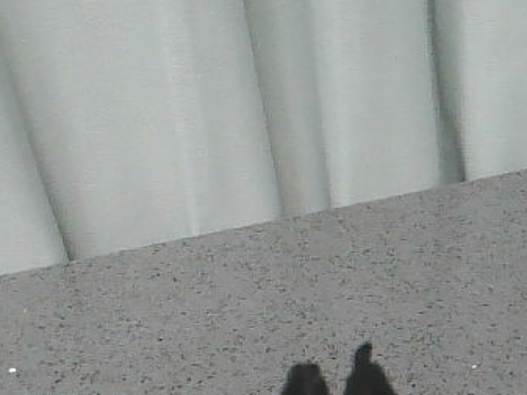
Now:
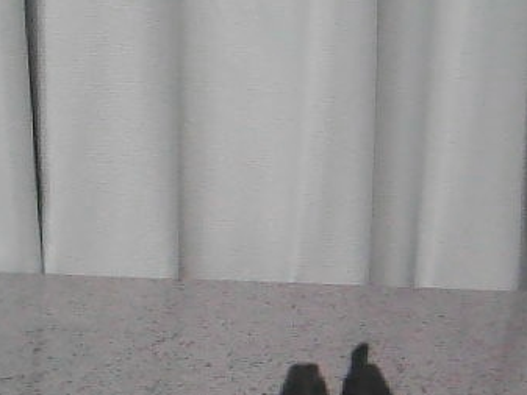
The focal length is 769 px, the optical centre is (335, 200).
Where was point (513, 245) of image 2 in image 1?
[430, 136]
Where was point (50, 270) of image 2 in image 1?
out of view
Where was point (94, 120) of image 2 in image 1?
out of view
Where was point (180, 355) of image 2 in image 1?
[85, 393]
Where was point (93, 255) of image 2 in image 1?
out of view
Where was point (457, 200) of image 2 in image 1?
[362, 107]
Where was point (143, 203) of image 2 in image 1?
out of view
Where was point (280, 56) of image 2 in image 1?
out of view
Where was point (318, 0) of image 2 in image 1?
out of view
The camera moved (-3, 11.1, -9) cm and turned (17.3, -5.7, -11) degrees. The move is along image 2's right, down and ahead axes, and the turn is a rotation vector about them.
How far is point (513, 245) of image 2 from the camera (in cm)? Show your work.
Match in image 1: (430, 136)
Lens distortion: small
With the camera's turn undone = (430, 136) rotated by (-17.3, 5.7, 11) degrees = (500, 399)
Shift in y = 399 - 245 = 154 px
Pixels from centre = 399 - 200 = 199 px
Depth = (focal length × move down - pixels from centre × move ahead) / shift = (769 × 11.1 - 199 × (-9)) / 154 = (8535.9 - (-1791)) / 154 = 10326.9 / 154 = 67.1 cm
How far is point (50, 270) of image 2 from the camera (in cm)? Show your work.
Match in image 1: out of view, so can't triangulate
Estimated depth ≈ 61.4 cm
